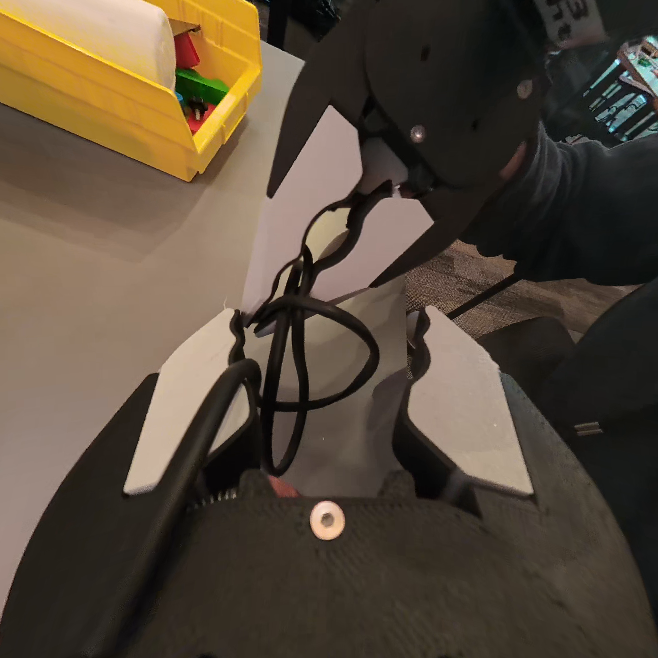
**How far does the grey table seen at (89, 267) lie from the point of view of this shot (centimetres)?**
~25 cm

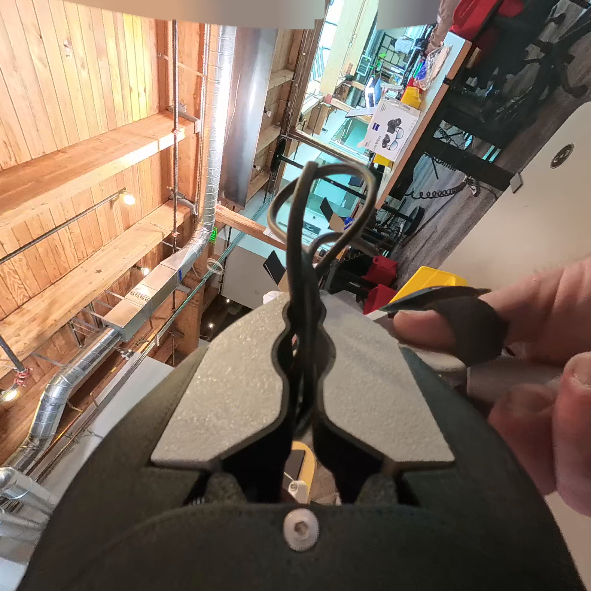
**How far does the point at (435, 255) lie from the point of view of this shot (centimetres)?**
~269 cm

